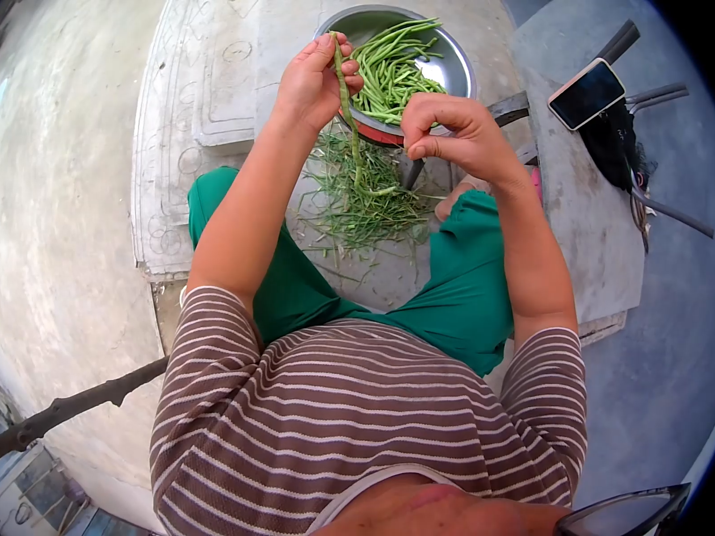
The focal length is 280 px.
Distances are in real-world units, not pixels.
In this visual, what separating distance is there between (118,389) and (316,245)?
81.3 cm

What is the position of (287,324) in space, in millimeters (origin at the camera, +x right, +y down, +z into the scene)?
(-112, 90, 425)

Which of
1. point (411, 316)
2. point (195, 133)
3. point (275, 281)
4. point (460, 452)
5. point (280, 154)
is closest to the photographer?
point (460, 452)

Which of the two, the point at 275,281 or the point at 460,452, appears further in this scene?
the point at 275,281

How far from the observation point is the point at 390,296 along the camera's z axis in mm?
898

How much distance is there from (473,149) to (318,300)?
0.346 meters

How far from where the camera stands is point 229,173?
1.017 feet

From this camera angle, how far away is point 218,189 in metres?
0.307

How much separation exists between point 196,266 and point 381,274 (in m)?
0.662

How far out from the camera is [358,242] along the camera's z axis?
86.2 centimetres

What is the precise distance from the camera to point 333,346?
0.981 ft

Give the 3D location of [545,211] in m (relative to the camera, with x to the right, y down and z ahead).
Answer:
(0.334, -0.101, 0.396)

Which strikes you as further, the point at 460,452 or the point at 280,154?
the point at 280,154

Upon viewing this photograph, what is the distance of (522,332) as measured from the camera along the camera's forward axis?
1.061 feet

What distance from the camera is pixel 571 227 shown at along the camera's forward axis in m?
0.391

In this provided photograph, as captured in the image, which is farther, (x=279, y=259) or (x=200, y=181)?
(x=279, y=259)

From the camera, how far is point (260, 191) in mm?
265

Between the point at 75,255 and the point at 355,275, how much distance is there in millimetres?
2199

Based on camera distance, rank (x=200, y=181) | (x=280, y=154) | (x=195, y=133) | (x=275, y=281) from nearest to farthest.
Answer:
1. (x=280, y=154)
2. (x=200, y=181)
3. (x=275, y=281)
4. (x=195, y=133)

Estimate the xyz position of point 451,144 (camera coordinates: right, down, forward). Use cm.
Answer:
(8.5, -10.7, 21.5)

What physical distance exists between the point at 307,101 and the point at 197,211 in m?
0.202

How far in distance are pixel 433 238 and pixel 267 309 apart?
41.7cm

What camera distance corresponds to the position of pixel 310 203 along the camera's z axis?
33.00 inches
